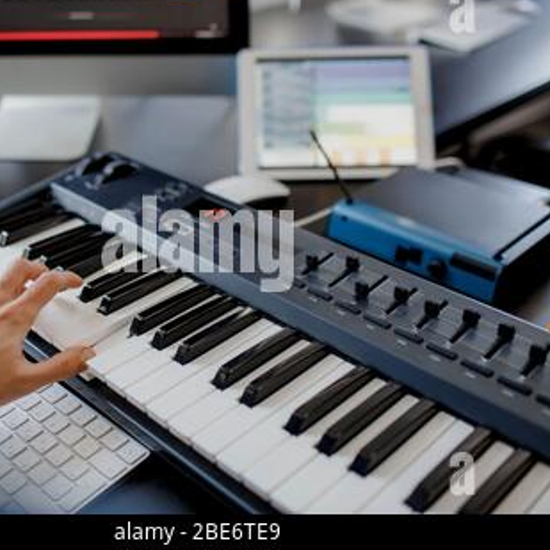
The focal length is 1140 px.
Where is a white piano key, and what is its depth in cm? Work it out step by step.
Position in the image: (257, 412)
Opposite edges: (196, 449), (339, 358)
Span in the image = sqrt((339 - 196)**2 + (449 - 358)**2) = 169 px
True span ~ 12.8 cm
Depth = focal length * true span / span in the image = 1140 * 12.8 / 169 = 86.3 cm
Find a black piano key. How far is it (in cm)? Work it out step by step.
Position in the image: (283, 374)
Opposite edges: (241, 401), (324, 346)
Span in the image = sqrt((324 - 241)**2 + (401 - 346)**2) = 100 px
True span ~ 7.9 cm
Depth = focal length * true span / span in the image = 1140 * 7.9 / 100 = 90.1 cm
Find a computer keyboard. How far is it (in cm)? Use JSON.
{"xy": [24, 449], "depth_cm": 89.9}
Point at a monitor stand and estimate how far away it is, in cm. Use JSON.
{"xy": [32, 130], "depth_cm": 136.4}
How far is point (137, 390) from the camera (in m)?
0.899
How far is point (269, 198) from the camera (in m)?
1.195
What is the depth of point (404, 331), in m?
0.912
